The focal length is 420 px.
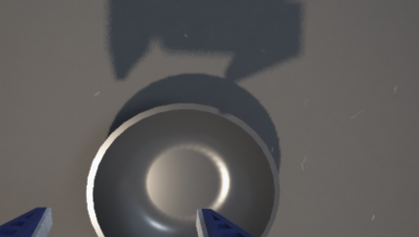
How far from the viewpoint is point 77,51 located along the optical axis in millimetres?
225

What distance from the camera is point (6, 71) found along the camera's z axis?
8.77 inches

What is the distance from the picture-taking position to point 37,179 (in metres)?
0.238

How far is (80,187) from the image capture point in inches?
9.53

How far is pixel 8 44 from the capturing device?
0.220m

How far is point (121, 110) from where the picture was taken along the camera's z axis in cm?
23.5

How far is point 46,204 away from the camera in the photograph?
24.2cm

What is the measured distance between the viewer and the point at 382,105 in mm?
250

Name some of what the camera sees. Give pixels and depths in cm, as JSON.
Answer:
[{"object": "bowl", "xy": [176, 181], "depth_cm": 24.3}]
